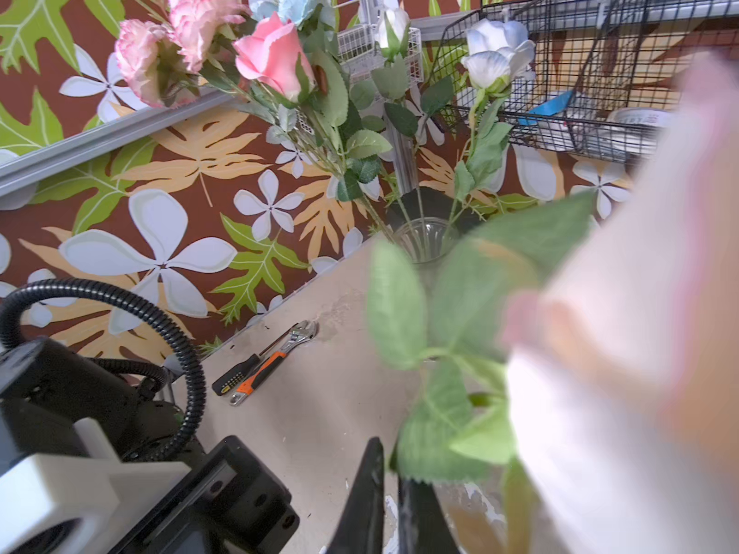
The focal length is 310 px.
**Which way should you move, and how far in each direction, so you point directly at the pink rose at pixel (271, 51)? Answer in millimetres. A rough figure will do. Leave out the unit. Positive means right and down.**
(-89, -125)

**Suppose you drive the end effector forward by 400 millimetres. Would you still come up short of the pink rose at pixel (271, 51)?**
no

